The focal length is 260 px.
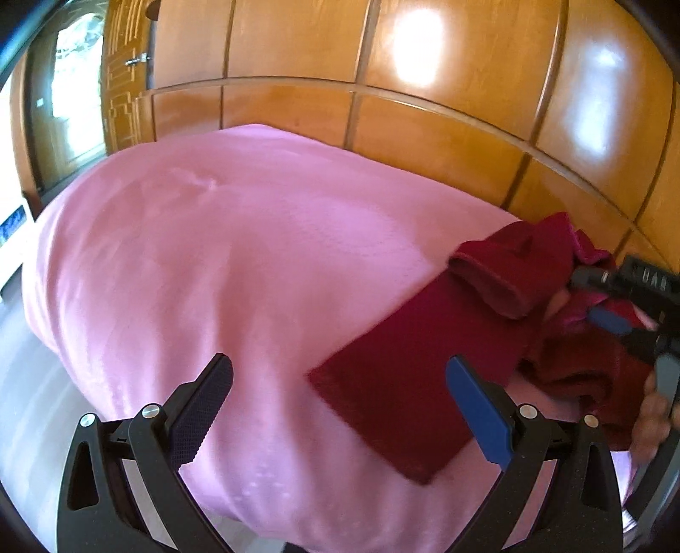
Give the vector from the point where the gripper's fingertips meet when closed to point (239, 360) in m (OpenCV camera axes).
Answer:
(-0.060, 0.011, 0.010)

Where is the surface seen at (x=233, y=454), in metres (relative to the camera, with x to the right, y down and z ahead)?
(-0.055, 0.086, 0.102)

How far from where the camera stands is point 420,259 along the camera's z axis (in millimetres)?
232

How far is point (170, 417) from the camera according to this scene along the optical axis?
61 millimetres

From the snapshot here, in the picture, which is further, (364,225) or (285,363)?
(364,225)

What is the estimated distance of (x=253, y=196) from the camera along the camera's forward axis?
267mm

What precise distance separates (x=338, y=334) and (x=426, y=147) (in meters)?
0.45

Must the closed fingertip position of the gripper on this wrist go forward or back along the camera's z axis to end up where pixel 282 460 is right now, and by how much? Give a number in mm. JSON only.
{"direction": "back", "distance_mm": 25}

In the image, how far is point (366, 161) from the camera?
1.257ft

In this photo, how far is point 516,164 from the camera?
1.308ft

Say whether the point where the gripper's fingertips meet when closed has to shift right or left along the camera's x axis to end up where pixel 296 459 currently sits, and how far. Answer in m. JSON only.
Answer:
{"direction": "left", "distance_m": 0.023}

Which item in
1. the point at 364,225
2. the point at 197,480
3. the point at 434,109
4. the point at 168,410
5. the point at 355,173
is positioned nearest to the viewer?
the point at 168,410

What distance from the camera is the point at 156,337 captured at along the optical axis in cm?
13.8

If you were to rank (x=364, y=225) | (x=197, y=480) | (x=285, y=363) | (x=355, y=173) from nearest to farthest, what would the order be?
(x=197, y=480) → (x=285, y=363) → (x=364, y=225) → (x=355, y=173)

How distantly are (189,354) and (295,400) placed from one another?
0.235 ft

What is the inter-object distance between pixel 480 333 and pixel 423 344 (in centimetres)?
4.9

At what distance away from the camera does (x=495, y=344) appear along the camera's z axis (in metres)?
0.16

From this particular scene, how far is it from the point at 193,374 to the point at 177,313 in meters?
0.05

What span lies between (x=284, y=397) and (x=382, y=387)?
55 millimetres

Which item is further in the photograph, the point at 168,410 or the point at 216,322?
the point at 216,322

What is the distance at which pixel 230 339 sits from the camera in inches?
5.87

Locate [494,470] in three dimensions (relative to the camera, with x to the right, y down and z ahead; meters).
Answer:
(0.094, 0.115, 0.109)

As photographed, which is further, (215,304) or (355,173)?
(355,173)

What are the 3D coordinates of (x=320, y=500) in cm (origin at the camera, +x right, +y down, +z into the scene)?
(-1.0, 10.5, 9.4)

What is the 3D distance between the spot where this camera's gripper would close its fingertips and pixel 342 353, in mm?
23

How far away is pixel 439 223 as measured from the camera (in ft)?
0.94

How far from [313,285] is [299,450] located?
0.379 feet
